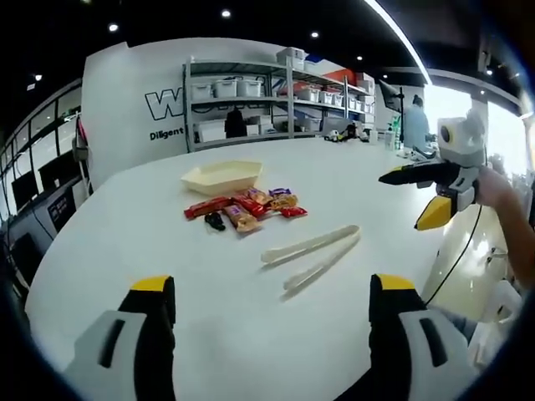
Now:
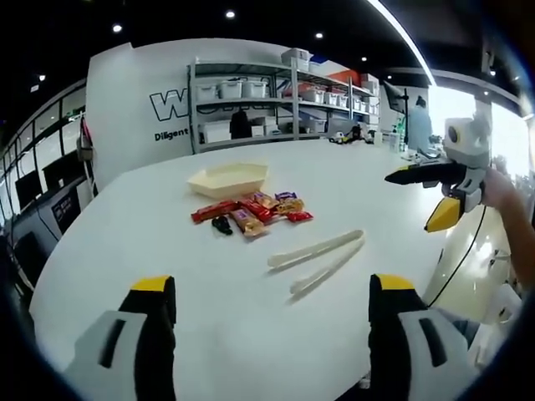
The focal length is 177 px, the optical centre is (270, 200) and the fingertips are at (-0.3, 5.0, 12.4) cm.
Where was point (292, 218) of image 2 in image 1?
[286, 213]
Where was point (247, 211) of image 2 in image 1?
[241, 207]
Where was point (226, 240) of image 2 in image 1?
[219, 236]
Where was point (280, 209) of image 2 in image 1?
[274, 204]
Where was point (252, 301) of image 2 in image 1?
[245, 297]
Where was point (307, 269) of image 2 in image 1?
[302, 264]
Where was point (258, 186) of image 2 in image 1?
[252, 182]
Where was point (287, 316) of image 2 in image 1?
[283, 313]
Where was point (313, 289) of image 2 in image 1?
[307, 285]
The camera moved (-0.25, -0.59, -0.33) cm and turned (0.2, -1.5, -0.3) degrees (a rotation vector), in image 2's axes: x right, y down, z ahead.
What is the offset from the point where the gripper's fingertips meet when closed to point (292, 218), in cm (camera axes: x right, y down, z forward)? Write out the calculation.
Same point in image 1: (286, 213)
Lens distortion: small
Without the rotation = (286, 213) rotated by (-0.2, 1.5, 0.3) degrees = (291, 214)
Shift in y = 214 - 218 = -4 px, too small to triangulate
Depth by eye: about 27.4 cm
Right of the camera = (x - centre x) * depth / focal length = (292 - 270) * 27.4 / 177 = 3.4 cm
Down from the camera = (y - centre y) * depth / focal length = (218 - 200) * 27.4 / 177 = 2.8 cm
Offset = (right, down, depth) - fingertips = (3.4, 2.8, 27.4) - (-0.3, 5.0, 12.4) = (3.7, -2.2, 15.0) cm
Would closing now pinch that exact spot? no
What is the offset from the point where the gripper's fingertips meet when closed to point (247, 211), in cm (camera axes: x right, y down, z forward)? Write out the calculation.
Same point in image 1: (241, 207)
Lens distortion: small
Without the rotation = (241, 207) rotated by (-0.2, 1.5, 0.3) degrees = (246, 207)
Shift in y = 207 - 211 = -4 px, too small to triangulate
Depth by eye: about 28.9 cm
Right of the camera = (x - centre x) * depth / focal length = (247 - 270) * 28.9 / 177 = -3.8 cm
Down from the camera = (y - centre y) * depth / focal length = (211 - 200) * 28.9 / 177 = 1.8 cm
Offset = (right, down, depth) - fingertips = (-3.8, 1.8, 28.9) - (-0.3, 5.0, 12.4) = (-3.5, -3.2, 16.5) cm
Would closing now pinch that exact spot? no
